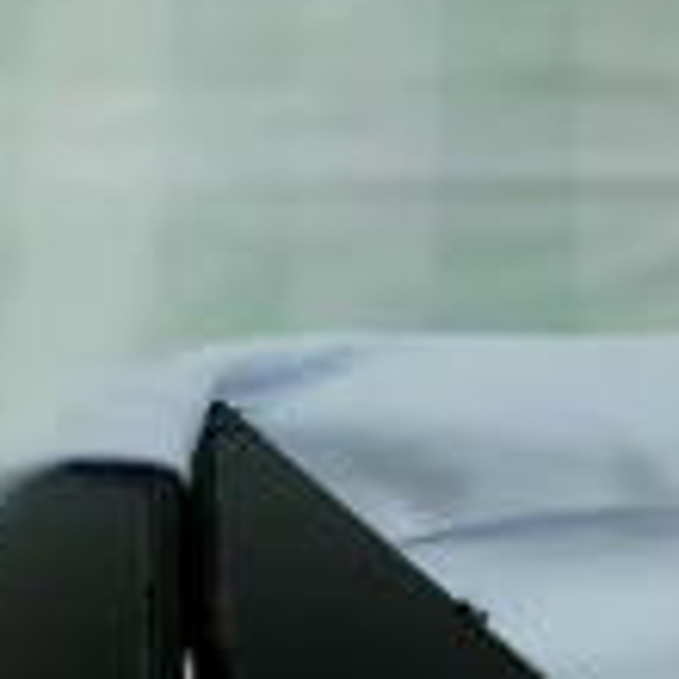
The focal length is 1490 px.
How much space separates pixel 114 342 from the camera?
1.369 ft

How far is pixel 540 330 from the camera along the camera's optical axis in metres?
0.420

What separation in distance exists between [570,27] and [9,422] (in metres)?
0.198

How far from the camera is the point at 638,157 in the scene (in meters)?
0.427

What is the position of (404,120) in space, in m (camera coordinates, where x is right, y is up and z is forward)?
(0.019, 0.064, 0.430)

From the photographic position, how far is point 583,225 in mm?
424

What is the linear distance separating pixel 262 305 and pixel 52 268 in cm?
6.1

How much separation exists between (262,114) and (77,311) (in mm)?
79

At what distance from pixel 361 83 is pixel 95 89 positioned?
0.078 m

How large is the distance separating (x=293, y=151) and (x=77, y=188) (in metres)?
0.064

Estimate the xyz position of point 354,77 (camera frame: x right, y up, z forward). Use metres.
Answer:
(0.005, 0.077, 0.433)

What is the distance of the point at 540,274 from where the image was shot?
0.422 metres

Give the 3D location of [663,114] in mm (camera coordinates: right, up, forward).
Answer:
(92, 65, 430)

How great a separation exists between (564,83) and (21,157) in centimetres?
15.8

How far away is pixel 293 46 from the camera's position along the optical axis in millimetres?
434

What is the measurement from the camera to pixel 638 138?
42.8 centimetres

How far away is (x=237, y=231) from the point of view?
0.424 m

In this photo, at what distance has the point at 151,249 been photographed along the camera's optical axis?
42.2 centimetres
